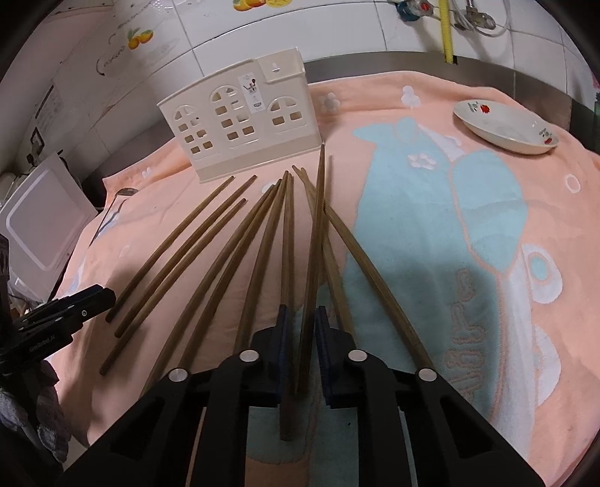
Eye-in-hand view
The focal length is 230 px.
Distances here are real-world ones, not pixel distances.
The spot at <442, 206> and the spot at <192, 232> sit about 25 cm from each other.
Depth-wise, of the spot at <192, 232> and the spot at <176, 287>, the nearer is the spot at <176, 287>.
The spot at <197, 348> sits 14 cm from the camera.
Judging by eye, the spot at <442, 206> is 16 cm from the camera.
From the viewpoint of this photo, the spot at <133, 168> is 41 cm away.
